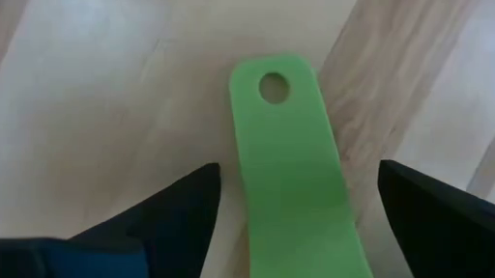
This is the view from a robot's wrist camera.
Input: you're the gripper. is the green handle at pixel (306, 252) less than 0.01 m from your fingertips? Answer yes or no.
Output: no
